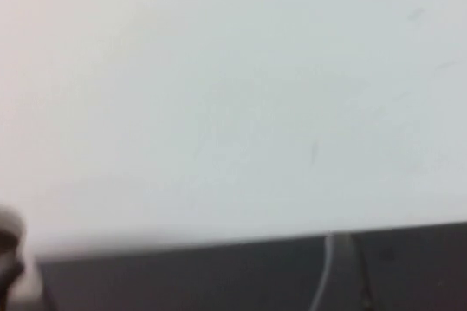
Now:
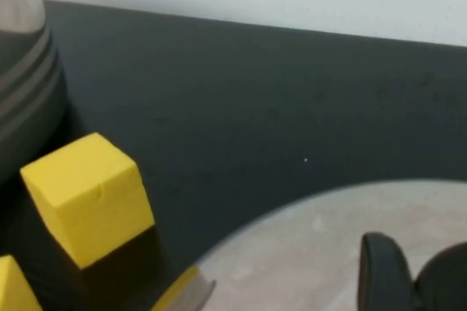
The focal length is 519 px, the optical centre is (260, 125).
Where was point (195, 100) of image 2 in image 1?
out of view
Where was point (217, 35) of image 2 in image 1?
[174, 262]
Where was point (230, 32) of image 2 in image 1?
[183, 256]
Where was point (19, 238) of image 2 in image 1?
out of view
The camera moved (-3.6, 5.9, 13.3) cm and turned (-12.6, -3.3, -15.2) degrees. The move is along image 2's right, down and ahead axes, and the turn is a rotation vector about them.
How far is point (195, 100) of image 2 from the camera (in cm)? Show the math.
Same point in image 1: out of view, so can't triangulate
Depth by eye ≈ 28.9 cm
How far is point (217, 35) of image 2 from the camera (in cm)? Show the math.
Same point in image 1: (174, 262)
Lens distortion: small
Corrected for the turn = (174, 262) rotated by (12.6, 3.3, 15.2) degrees = (189, 123)
Parallax in y = 123 - 35 = 88 px
Pixels from centre = 123 - 125 = -2 px
Depth = (focal length × move down - pixels from centre × move ahead) / parallax = (519 × 5.9 - (-2) × 13.3) / 88 = (3062.1 - (-26.6)) / 88 = 3088.7 / 88 = 35.1 cm
